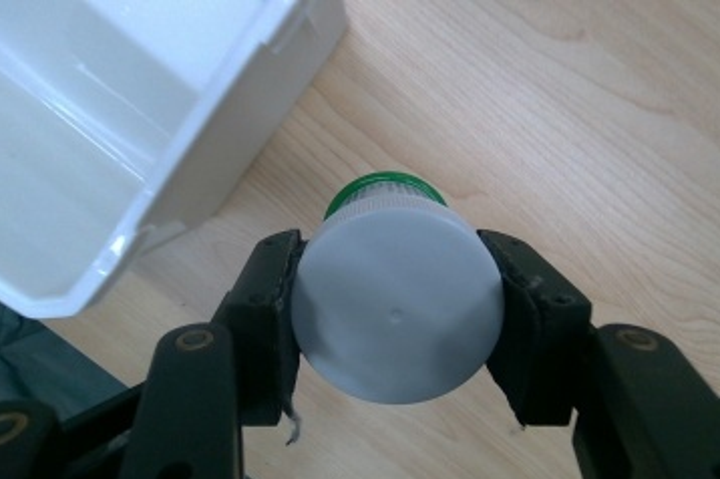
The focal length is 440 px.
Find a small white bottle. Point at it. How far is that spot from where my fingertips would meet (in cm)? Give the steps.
Where the fingertips would meet: pixel (387, 266), depth ≈ 11.2 cm
Small white bottle: pixel (397, 292), depth ≈ 8.2 cm
Forward = object depth - fingertip depth = 8.2 - 11.2 = -3.0 cm
Right of the fingertips ≈ -0.1 cm
Down from the fingertips ≈ 0.3 cm
Total distance = sqrt(forward^2 + right^2 + down^2) = sqrt((-3.0)^2 + (-0.1)^2 + 0.3^2) = 3.0 cm
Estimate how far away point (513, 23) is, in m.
0.232
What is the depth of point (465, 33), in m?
0.235
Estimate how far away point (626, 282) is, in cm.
25.8
